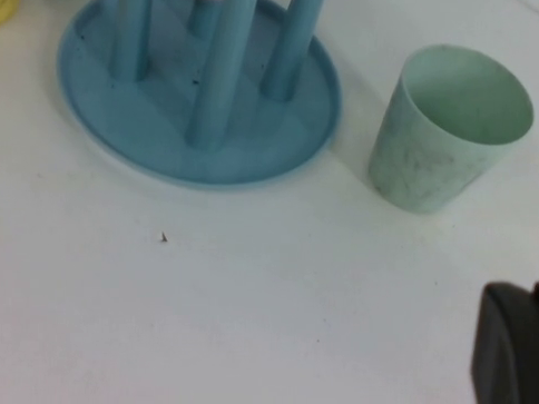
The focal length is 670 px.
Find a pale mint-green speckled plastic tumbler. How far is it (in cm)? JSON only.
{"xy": [460, 109], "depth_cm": 43.4}
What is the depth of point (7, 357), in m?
0.323
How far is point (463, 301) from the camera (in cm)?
40.4
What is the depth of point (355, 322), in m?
0.378
